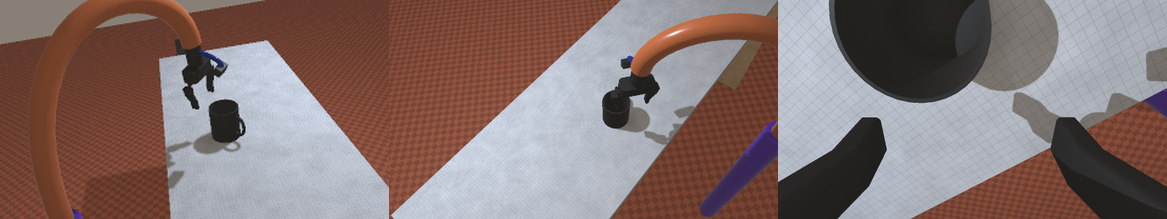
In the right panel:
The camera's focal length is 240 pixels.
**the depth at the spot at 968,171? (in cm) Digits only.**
31.0

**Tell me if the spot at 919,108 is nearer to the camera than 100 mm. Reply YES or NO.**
NO

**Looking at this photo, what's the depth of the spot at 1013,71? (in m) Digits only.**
0.246

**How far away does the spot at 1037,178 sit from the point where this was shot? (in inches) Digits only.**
58.5

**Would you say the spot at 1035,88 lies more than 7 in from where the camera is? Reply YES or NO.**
YES

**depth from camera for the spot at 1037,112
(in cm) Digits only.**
26.6

